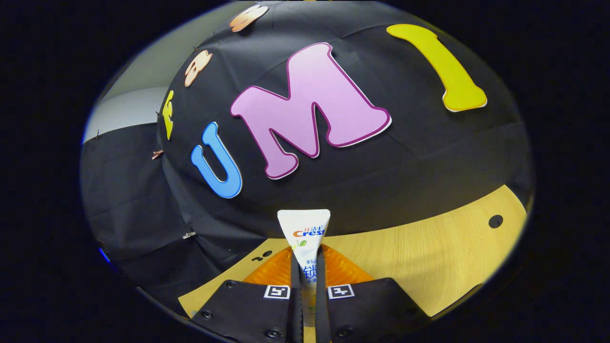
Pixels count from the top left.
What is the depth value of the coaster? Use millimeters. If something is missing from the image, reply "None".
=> None
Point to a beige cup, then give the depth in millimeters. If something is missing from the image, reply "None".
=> None
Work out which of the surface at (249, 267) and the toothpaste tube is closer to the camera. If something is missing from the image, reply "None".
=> the toothpaste tube
